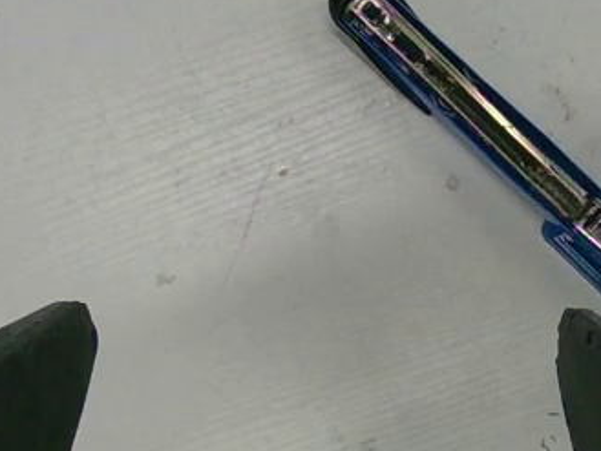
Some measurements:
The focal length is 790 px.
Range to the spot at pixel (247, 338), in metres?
0.364 m from the camera.
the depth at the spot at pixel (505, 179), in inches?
Roughly 14.0 in.
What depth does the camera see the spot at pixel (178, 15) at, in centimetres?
Roughly 35.8 cm.
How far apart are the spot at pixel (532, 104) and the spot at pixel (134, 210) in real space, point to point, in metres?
roughly 0.187 m
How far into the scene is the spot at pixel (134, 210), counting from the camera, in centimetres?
Its depth is about 36.3 cm.
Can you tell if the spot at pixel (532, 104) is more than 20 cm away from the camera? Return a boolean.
True
